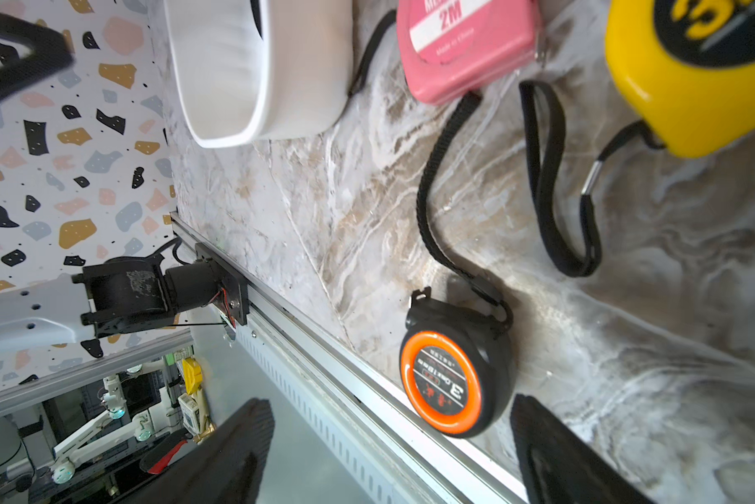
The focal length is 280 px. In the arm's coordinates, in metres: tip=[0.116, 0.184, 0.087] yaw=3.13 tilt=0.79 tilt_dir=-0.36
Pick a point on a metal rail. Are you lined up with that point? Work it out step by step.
Metal rail: at (345, 393)
Going straight down, the gripper lands at: (461, 357)
Error right in the image ≈ -0.139 m
Error up in the image ≈ -0.112 m
Image right, in the arm's axes = (cos(yaw), sin(yaw)) = (cos(3.13), sin(3.13)) = (-1.000, 0.012)
Image up, in the arm's axes = (-sin(yaw), cos(yaw)) = (-0.012, -1.000)
Move = error right × image right + error up × image up = -0.139 × (-1.000, 0.012) + (-0.112) × (-0.012, -1.000) = (0.140, 0.110) m
New position = tip + move = (0.116, 0.184) + (0.140, 0.110) = (0.256, 0.294) m
Distance to move = √(0.140² + 0.110²) = 0.178 m
Lined up (within 0.02 m)? 0.178 ≥ 0.02, so no
